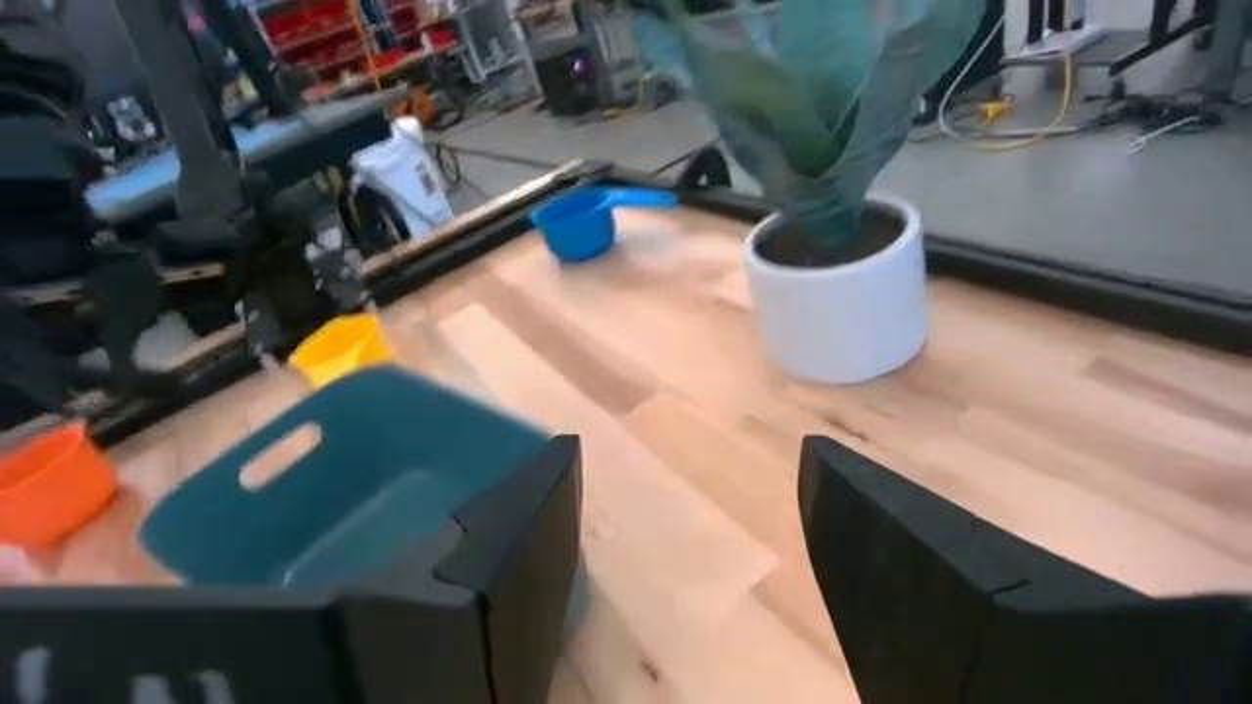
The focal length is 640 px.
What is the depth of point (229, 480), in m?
0.34
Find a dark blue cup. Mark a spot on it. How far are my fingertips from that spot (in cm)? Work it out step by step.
Where the fingertips would meet: pixel (696, 465), depth ≈ 10.9 cm
Dark blue cup: pixel (572, 218), depth ≈ 60.2 cm
Ahead = object depth - fingertip depth = 60.2 - 10.9 = 49.3 cm
Right of the fingertips ≈ -7.0 cm
Down from the fingertips ≈ -15.0 cm
Distance = sqrt(ahead^2 + right^2 + down^2) = sqrt(49.3^2 + (-7.0)^2 + (-15.0)^2) = 52.0 cm
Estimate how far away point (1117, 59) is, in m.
2.87
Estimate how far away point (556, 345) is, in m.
0.51
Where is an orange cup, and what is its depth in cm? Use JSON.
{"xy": [59, 478], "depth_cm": 45.7}
